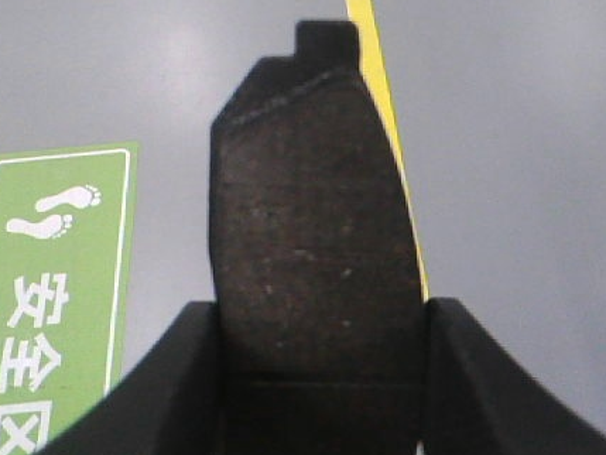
<question>Compare the spot at pixel (321, 88) with the spot at pixel (45, 50): which one is closer to the camera?</question>
<answer>the spot at pixel (321, 88)</answer>
<question>Looking at this photo, is the spot at pixel (84, 69) or the spot at pixel (150, 270) farther from where the picture was taken?</question>
<answer>the spot at pixel (84, 69)</answer>
<question>Estimate depth: the spot at pixel (418, 297).</question>
<answer>11.8 cm</answer>
